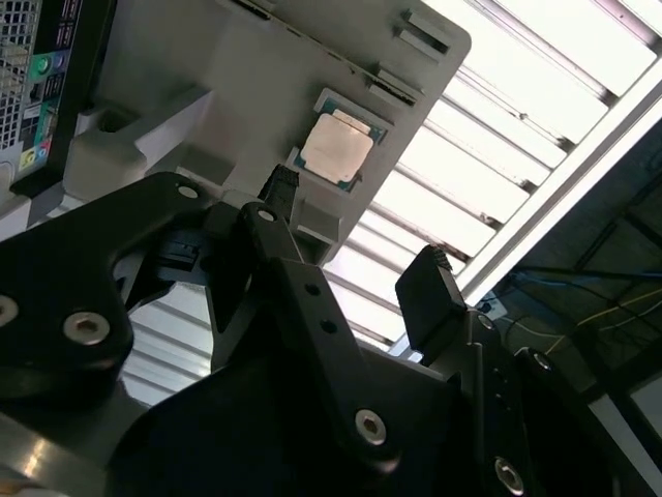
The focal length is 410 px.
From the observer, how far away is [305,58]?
0.910 feet

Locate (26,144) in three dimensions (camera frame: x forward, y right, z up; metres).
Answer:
(0.274, -0.205, 0.068)

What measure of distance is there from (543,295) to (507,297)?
0.11 meters

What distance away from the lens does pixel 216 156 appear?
315 mm

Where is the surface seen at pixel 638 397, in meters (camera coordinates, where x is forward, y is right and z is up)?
(1.149, 0.878, -0.430)

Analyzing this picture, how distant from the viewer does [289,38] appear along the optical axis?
0.27 meters

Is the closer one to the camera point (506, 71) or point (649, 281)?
point (506, 71)

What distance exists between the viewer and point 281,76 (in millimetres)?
284

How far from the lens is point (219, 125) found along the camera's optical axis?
0.30 metres

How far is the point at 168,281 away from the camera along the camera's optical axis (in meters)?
0.10

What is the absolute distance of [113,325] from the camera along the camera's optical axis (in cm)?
6.4

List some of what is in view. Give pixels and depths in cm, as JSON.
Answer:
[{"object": "holder", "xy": [238, 71], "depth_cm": 28.3}, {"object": "cpu", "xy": [337, 147], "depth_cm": 29.3}]

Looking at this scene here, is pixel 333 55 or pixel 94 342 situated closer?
pixel 94 342

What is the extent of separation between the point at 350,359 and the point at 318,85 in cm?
25.0

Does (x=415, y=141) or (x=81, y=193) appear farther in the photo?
(x=415, y=141)

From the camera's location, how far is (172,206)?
0.324ft

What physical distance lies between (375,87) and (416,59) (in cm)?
3.9

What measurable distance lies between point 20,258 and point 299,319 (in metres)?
0.05
